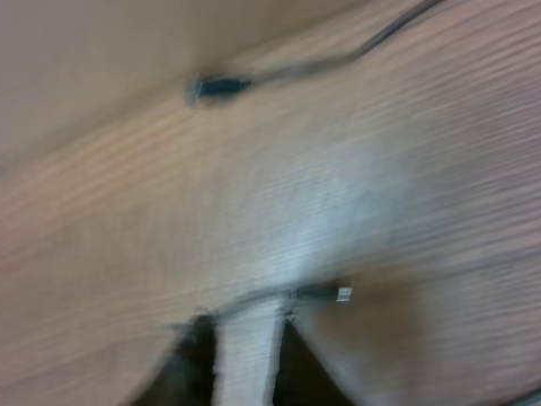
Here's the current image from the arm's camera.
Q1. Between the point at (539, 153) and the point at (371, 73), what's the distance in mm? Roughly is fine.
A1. ~99 millimetres

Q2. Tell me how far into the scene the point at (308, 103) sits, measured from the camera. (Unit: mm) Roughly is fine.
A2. ~230 millimetres

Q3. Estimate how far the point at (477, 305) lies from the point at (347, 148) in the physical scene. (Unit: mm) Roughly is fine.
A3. ~108 millimetres

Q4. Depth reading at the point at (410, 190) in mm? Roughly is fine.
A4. ~208 millimetres

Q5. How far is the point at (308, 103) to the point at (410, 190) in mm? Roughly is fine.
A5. ~81 millimetres

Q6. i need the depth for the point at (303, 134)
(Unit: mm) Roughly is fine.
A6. ~227 millimetres

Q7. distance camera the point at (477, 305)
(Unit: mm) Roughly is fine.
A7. ~192 millimetres

